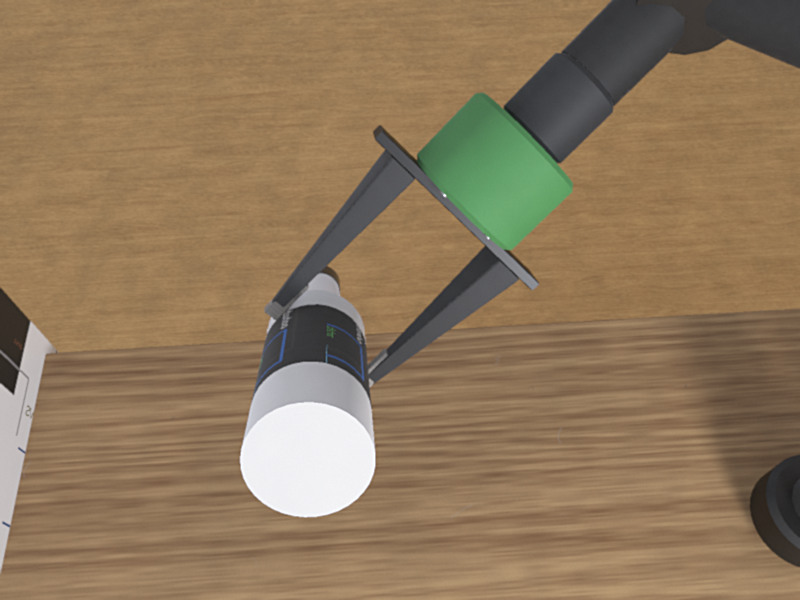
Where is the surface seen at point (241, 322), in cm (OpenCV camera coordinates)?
(-27.8, 3.9, 130.0)

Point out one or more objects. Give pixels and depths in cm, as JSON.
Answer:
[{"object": "bottle", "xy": [311, 407], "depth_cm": 32.2}]

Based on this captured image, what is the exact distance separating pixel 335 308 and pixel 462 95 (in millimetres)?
1245

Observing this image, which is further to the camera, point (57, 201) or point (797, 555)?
point (57, 201)

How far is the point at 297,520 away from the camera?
1.652 feet

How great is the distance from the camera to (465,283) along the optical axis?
0.42 metres

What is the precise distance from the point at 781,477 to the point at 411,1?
151.9cm

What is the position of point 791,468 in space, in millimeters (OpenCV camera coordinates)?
(255, 110, 483)

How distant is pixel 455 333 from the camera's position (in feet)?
1.89

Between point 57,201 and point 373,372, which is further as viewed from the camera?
point 57,201

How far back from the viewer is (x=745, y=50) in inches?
64.73

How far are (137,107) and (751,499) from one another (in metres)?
1.44

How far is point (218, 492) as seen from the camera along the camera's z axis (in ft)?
1.69

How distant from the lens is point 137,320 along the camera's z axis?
4.280 feet

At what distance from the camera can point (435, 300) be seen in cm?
44.1

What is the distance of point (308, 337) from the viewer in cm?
38.4

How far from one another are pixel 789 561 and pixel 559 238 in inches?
37.43

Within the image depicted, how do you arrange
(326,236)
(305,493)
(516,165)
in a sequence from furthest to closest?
(326,236) > (516,165) > (305,493)
